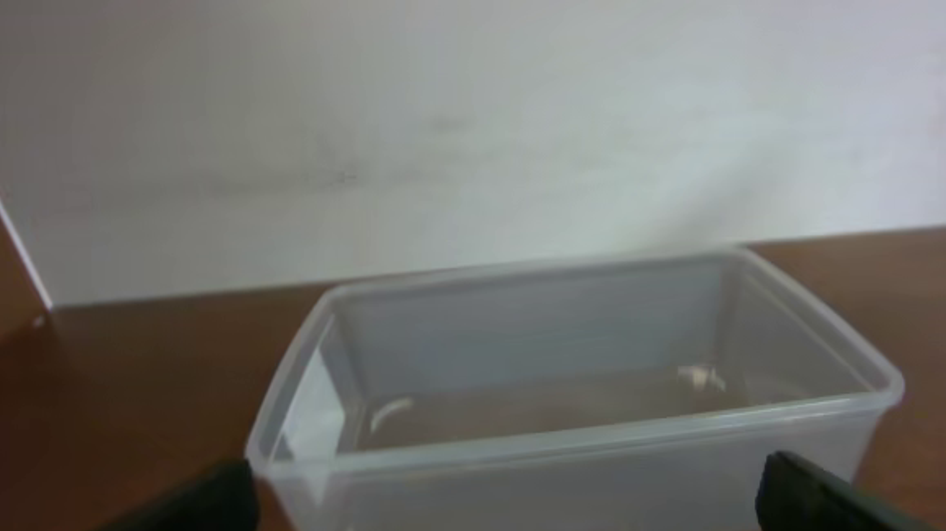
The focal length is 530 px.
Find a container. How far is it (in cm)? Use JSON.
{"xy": [522, 414], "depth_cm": 40.0}
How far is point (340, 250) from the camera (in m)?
0.647
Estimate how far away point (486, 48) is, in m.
0.550
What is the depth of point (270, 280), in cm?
66.0
